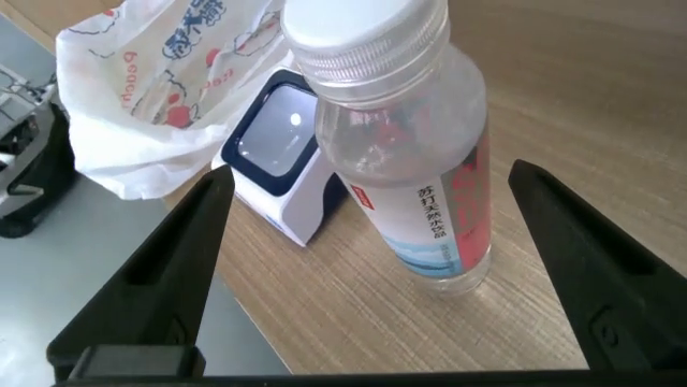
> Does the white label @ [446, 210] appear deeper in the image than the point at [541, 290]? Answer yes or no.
no
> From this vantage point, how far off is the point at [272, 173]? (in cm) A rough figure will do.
25 cm
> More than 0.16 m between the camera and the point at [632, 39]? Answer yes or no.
yes
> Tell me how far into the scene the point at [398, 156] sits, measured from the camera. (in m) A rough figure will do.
0.10 m
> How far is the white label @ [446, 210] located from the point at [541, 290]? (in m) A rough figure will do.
0.12 m
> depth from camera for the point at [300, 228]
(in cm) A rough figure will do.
26 cm
